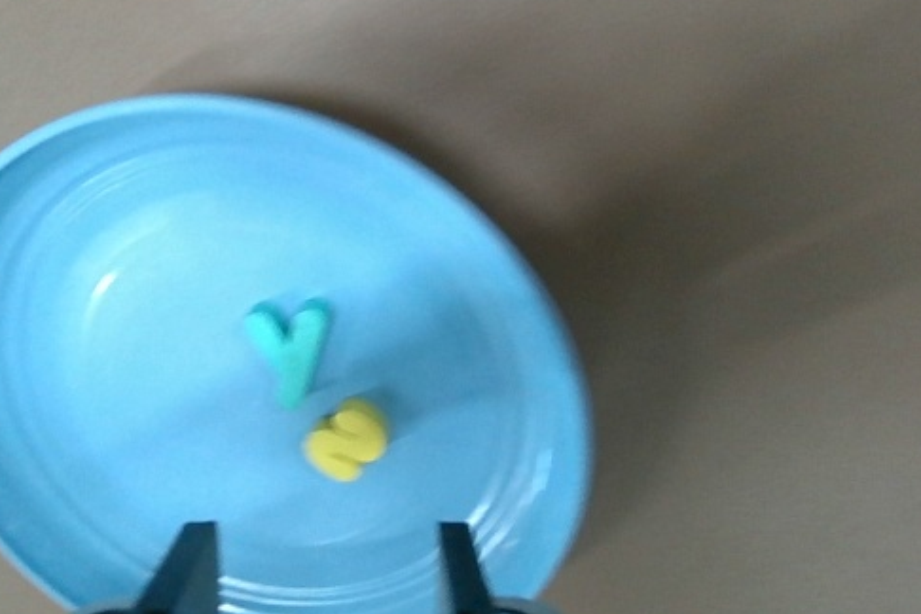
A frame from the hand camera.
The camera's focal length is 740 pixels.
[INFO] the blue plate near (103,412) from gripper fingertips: 10.5 centimeters
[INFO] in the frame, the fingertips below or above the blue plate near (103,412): below
